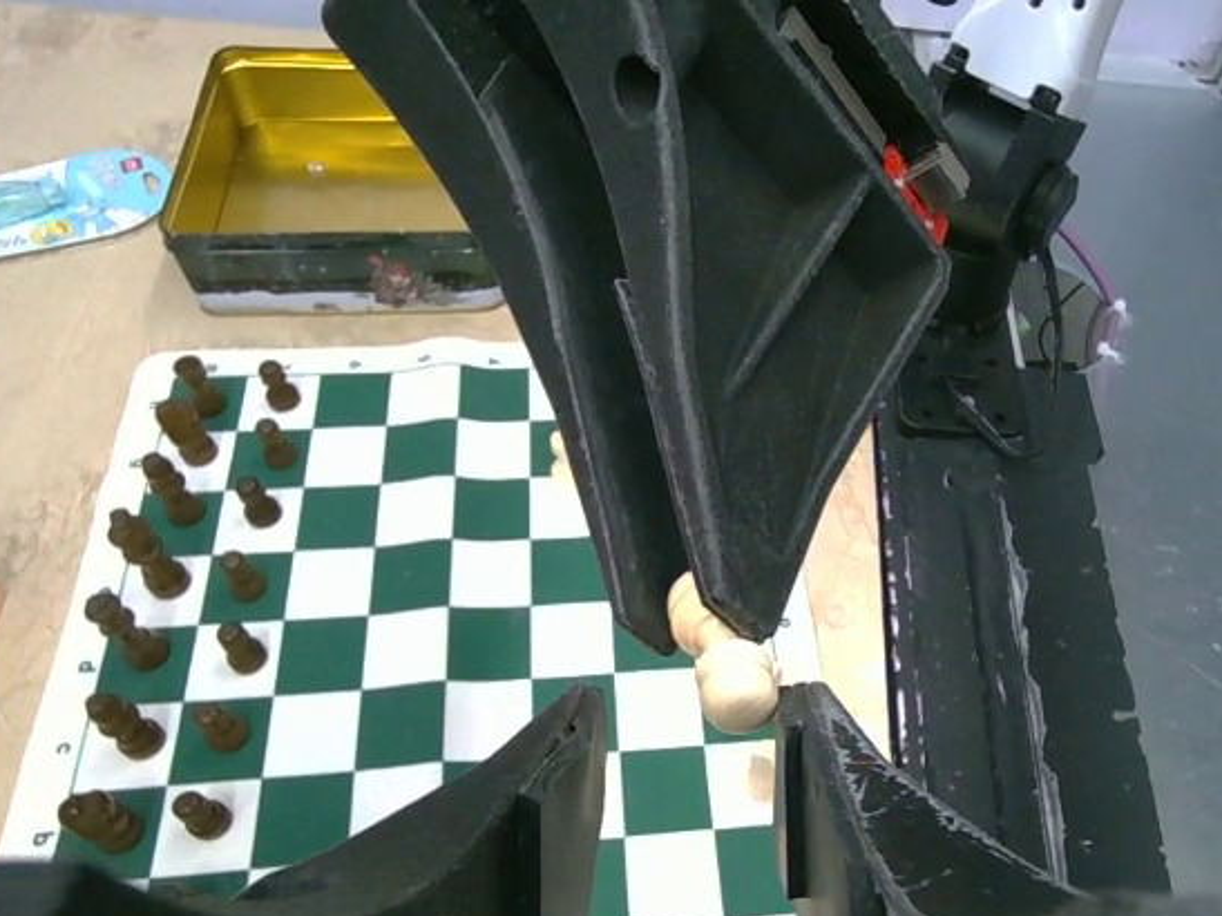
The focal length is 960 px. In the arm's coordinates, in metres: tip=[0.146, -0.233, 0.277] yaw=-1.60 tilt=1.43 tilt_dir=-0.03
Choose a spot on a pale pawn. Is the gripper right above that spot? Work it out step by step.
Pale pawn: pixel (736, 671)
Where the gripper would land: (703, 707)
Error right in the picture ~ 0.004 m
Error up in the picture ~ -0.001 m
Picture right, in the arm's axes = (cos(yaw), sin(yaw)) = (cos(-1.60), sin(-1.60)) = (-0.029, -1.000)
Picture up, in the arm's axes = (-sin(yaw), cos(yaw)) = (1.000, -0.029)
Move = error right * picture right + error up * picture up = 0.004 * (-0.029, -1.000) + (-0.001) * (1.000, -0.029) = (-0.001, -0.004) m
Target = tip + move = (0.146, -0.233) + (-0.001, -0.004) = (0.145, -0.237) m
Length of the move = sqrt((-0.001)**2 + (-0.004)**2) = 0.004 m
Lined up (within 0.02 m)? 0.004 < 0.02, so yes
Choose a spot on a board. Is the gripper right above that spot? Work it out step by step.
Board: pixel (434, 619)
Where the gripper would land: (703, 707)
Error right in the picture ~ -0.125 m
Error up in the picture ~ 0.156 m
Picture right, in the arm's axes = (cos(yaw), sin(yaw)) = (cos(-1.60), sin(-1.60)) = (-0.029, -1.000)
Picture up, in the arm's axes = (-sin(yaw), cos(yaw)) = (1.000, -0.029)
Move = error right * picture right + error up * picture up = -0.125 * (-0.029, -1.000) + 0.156 * (1.000, -0.029) = (0.160, 0.120) m
Target = tip + move = (0.146, -0.233) + (0.160, 0.120) = (0.306, -0.113) m
Length of the move = sqrt(0.160**2 + 0.120**2) = 0.200 m
Lined up (within 0.02 m)? 0.200 >= 0.02, so no
